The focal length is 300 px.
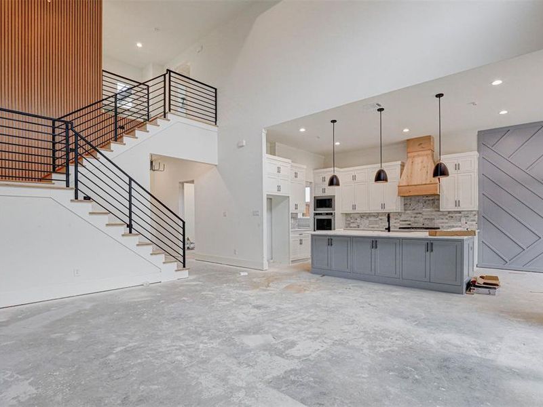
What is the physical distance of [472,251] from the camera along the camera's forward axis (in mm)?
5490

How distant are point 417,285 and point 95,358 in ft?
15.4

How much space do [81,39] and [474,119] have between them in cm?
899

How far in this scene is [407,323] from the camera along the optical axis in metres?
3.42

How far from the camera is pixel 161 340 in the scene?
300 cm

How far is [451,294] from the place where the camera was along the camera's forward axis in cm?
470

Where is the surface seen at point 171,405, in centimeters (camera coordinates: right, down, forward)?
(-66, 133, 195)

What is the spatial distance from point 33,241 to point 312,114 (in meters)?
5.18

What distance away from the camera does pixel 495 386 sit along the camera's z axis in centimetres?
215

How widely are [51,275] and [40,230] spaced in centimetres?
71

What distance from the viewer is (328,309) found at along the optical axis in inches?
154

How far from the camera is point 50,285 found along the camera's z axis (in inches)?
176

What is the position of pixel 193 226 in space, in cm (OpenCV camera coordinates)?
(-318, 95, 1202)

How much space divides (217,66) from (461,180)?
7.00 metres

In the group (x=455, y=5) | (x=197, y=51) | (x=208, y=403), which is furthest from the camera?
(x=197, y=51)

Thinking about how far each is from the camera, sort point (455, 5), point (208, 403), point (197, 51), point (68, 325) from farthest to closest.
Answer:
point (197, 51)
point (455, 5)
point (68, 325)
point (208, 403)

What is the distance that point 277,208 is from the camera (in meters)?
8.16

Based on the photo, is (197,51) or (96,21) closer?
(96,21)

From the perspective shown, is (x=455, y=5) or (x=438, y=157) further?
(x=438, y=157)

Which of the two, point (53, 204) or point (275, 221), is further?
point (275, 221)

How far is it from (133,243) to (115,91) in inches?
267

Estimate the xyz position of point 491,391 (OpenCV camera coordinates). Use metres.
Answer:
(1.56, 1.34, 2.10)

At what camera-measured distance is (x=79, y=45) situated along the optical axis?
6.75 m
